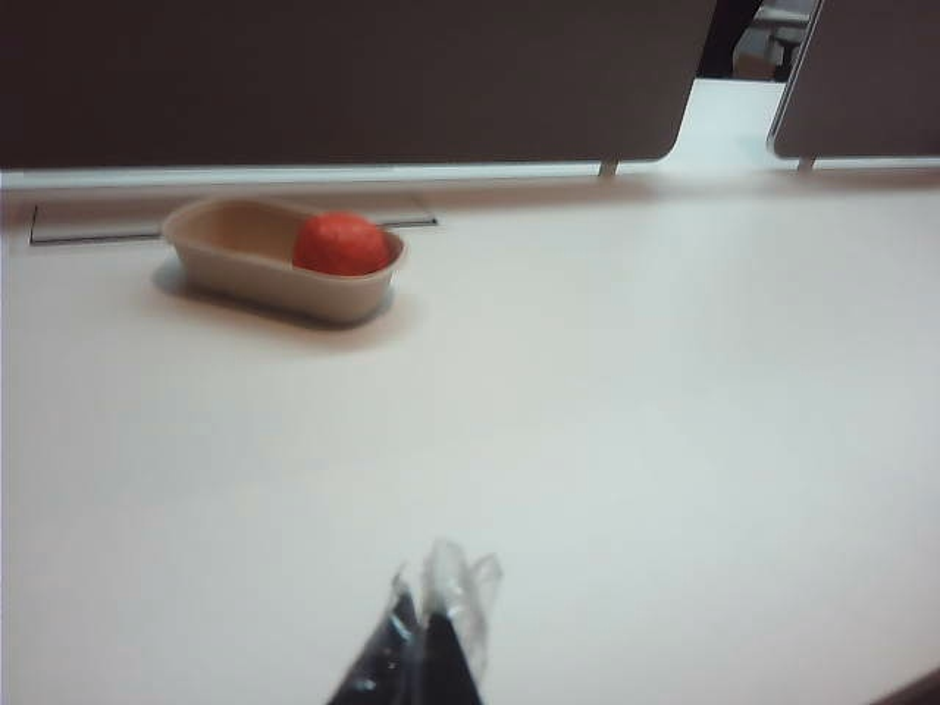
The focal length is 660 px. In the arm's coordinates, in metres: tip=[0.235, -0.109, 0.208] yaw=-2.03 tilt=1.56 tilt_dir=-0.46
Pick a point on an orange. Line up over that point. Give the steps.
Orange: pixel (341, 244)
Spot straight below the gripper: below the picture
Offset right in the picture ≈ -0.091 m
Offset up in the picture ≈ 0.407 m
Picture right, in the arm's axes = (cos(yaw), sin(yaw)) = (cos(-2.03), sin(-2.03)) = (-0.443, -0.896)
Picture up, in the arm's axes = (-sin(yaw), cos(yaw)) = (0.896, -0.443)
Move = offset right × picture right + offset up × picture up = -0.091 × (-0.443, -0.896) + 0.407 × (0.896, -0.443) = (0.405, -0.099) m
Goal = tip + move = (0.235, -0.109) + (0.405, -0.099) = (0.640, -0.208) m
Length of the move = √(0.405² + (-0.099)²) = 0.417 m
Lined up before moving (within 0.02 m)? 0.417 ≥ 0.02, so no
